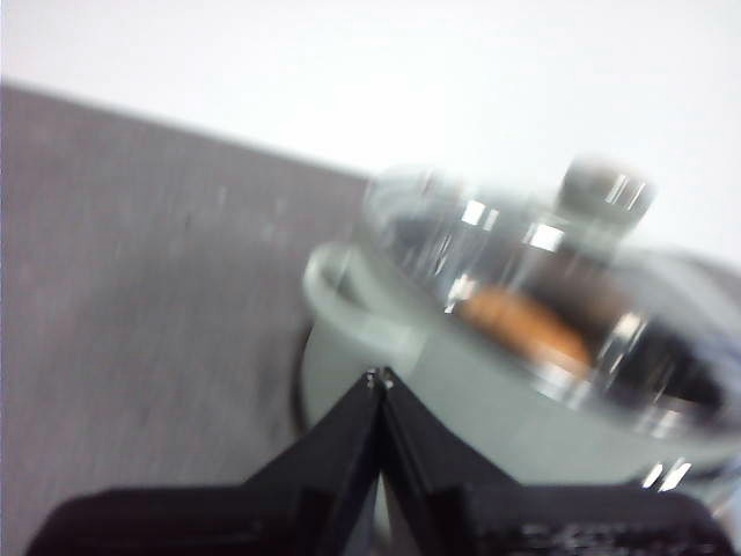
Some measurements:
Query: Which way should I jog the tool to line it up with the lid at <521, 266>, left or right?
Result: right
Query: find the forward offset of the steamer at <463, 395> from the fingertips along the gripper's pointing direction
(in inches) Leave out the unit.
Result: 3.3
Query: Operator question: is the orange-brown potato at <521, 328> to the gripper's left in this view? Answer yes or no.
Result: no
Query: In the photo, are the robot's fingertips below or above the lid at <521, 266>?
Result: below
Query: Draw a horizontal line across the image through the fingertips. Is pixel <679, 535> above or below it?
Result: below
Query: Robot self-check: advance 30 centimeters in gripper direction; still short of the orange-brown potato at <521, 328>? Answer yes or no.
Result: no
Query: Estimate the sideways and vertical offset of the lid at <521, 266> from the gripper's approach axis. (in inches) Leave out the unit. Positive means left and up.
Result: [-3.9, -2.0]
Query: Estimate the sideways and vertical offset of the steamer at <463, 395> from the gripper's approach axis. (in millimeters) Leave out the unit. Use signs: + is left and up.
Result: [-37, -58]
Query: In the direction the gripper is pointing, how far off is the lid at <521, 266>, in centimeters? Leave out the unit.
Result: 23.5
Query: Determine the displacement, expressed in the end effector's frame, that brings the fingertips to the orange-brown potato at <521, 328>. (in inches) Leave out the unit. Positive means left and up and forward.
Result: [-3.7, -3.2, 8.0]
